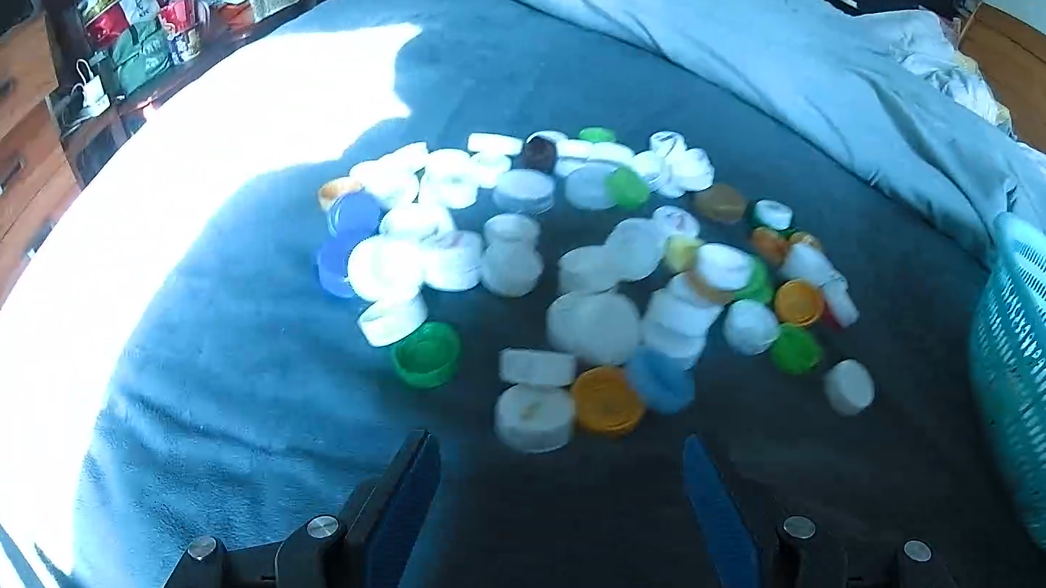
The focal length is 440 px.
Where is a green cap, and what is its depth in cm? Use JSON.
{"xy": [427, 354], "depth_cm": 17.8}
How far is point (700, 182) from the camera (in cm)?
29.3
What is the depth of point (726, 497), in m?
0.083
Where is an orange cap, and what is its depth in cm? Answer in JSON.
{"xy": [607, 401], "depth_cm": 17.0}
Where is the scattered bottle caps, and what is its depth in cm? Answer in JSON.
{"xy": [578, 264], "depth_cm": 21.3}
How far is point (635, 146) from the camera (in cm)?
35.1
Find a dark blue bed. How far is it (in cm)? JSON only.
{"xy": [217, 386], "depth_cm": 15.7}
